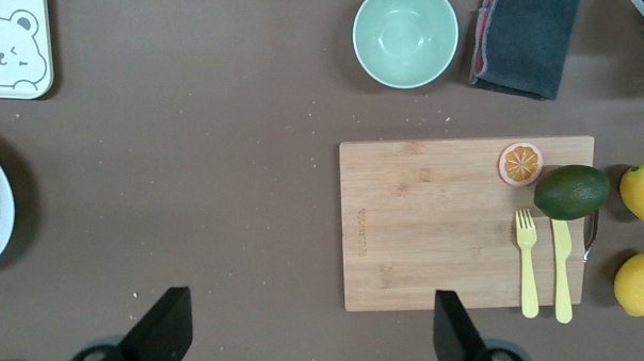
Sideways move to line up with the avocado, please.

Right by 11.0 inches.

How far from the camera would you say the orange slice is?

20.7 inches.

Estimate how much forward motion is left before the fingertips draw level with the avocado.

12.2 inches.

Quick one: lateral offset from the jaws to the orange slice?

Right by 9.4 inches.

